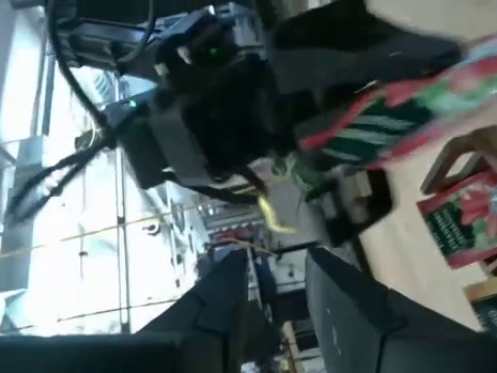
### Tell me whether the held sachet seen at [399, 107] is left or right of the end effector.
Pretty sure it's right.

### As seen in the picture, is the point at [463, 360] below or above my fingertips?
The point at [463, 360] appears below the fingertips in the picture.

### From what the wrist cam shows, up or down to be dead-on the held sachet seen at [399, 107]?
Shift up, then it points at the held sachet seen at [399, 107].

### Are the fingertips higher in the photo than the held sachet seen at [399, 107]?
No.

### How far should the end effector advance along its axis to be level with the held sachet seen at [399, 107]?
Approximately 4.2 centimeters.

